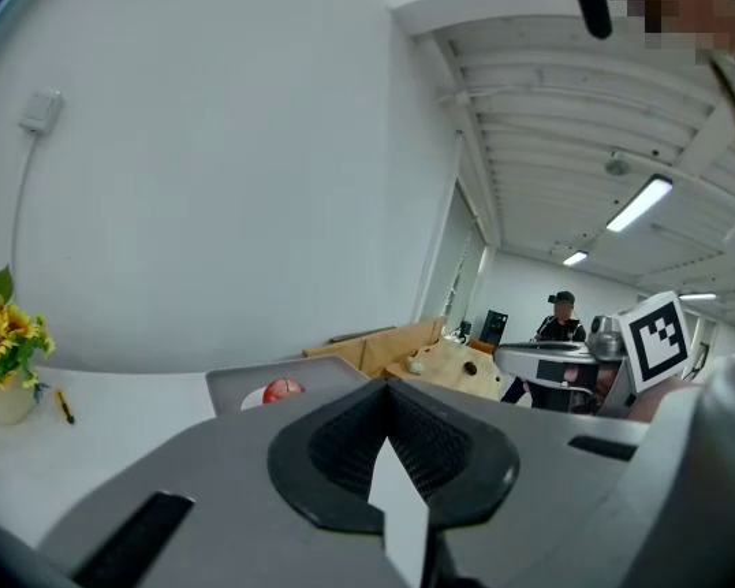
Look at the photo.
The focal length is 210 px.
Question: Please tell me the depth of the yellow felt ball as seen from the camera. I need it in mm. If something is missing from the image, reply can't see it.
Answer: can't see it

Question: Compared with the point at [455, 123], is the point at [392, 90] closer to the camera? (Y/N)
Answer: Y.

